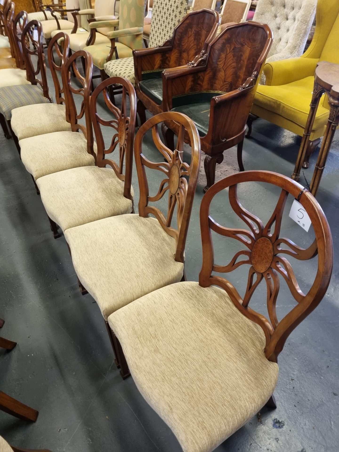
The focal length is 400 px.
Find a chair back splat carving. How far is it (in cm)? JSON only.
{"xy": [268, 255], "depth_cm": 107.7}
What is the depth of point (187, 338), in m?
1.160
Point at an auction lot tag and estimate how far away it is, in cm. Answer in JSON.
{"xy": [300, 215], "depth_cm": 99.6}
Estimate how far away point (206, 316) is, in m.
1.207
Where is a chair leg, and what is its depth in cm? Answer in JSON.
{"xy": [112, 344], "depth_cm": 140.6}
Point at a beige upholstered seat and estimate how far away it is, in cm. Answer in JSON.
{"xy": [122, 259], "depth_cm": 137.9}
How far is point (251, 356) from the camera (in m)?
1.117
